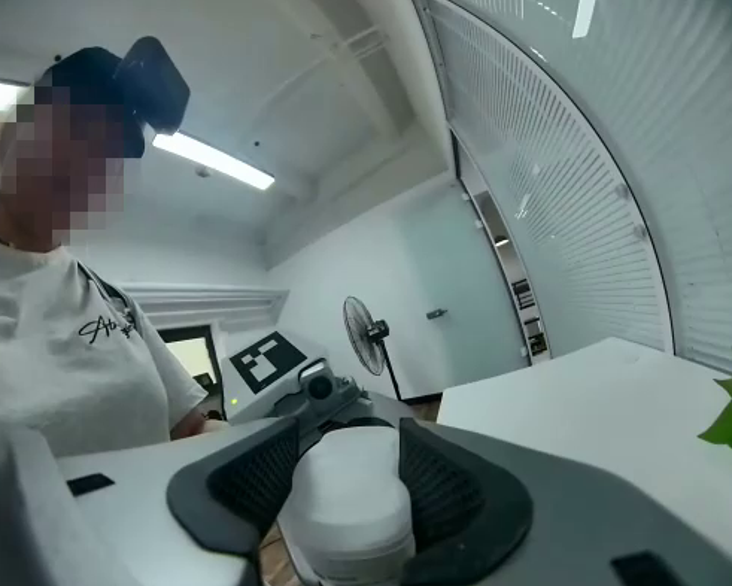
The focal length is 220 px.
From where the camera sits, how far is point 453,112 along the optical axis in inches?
51.50

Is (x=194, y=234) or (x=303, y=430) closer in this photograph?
(x=303, y=430)

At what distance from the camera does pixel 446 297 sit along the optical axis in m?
2.348

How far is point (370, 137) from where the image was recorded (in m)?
2.722

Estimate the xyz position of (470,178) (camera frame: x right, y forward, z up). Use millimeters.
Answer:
(1102, 2176, 1216)

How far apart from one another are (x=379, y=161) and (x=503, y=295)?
216.3 cm

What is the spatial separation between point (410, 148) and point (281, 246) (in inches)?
90.79

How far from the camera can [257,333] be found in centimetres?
309.2

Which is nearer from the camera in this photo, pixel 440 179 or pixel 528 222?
pixel 528 222

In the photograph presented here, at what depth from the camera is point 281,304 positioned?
3.354 meters

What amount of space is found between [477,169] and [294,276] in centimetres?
265.6

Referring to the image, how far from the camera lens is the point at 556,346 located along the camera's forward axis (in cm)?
109.5

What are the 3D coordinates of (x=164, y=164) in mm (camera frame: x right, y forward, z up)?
(-2104, 1739, 1422)

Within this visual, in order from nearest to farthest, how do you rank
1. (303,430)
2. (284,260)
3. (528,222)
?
(303,430) < (528,222) < (284,260)

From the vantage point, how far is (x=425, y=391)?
2.410 metres

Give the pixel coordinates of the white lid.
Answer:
[348,485]

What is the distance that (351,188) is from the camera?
2.871m

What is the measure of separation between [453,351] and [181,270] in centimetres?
331.1
